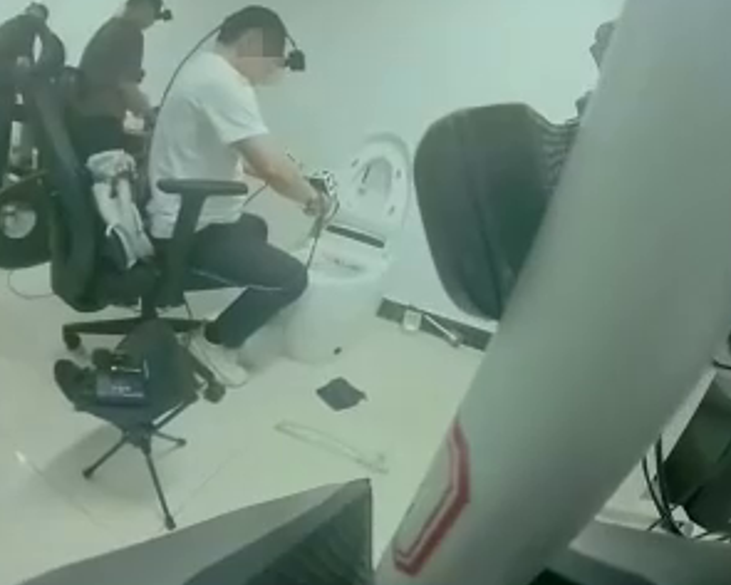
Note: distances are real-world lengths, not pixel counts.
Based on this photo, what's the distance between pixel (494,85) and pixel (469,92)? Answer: 14 centimeters.
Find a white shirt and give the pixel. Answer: (216,142)
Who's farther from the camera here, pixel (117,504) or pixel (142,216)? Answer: Pixel (142,216).
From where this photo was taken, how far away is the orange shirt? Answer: There isn't an orange shirt in this view.
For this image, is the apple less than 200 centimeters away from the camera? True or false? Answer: I can't spot any apple.
